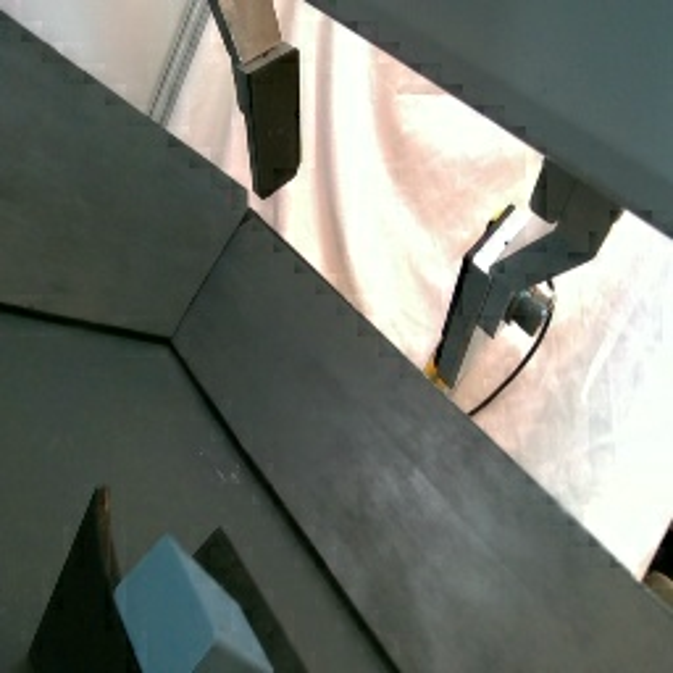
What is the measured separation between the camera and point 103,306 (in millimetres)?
435

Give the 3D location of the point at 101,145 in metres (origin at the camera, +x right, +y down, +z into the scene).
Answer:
(-0.248, -0.158, 0.445)

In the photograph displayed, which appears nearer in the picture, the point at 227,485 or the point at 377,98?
the point at 227,485

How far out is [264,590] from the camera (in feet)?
1.04

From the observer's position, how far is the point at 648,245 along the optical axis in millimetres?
460

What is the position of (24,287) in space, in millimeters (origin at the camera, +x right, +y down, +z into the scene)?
(-276, -35, 371)

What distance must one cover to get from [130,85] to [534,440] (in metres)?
0.91

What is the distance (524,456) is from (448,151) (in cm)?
35.4

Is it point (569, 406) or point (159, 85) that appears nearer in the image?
point (569, 406)

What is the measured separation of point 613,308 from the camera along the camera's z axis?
0.46m

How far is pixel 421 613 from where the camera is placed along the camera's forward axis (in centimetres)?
35.0

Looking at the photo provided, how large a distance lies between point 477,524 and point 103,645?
0.33m

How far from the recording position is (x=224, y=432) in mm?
449

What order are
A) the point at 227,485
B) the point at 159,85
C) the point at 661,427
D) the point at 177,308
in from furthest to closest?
the point at 159,85 > the point at 177,308 > the point at 661,427 > the point at 227,485

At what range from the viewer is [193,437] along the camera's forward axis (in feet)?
1.33

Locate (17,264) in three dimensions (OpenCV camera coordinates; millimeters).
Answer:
(-281, -51, 367)

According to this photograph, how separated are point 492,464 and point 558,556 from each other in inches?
3.30

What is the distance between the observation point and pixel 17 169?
37.3 centimetres

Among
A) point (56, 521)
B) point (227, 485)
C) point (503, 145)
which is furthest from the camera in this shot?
point (503, 145)

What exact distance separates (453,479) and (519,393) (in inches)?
6.39

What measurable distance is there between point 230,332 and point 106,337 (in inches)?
5.44

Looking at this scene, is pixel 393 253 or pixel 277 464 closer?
pixel 277 464

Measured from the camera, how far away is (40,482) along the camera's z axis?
26.3 centimetres
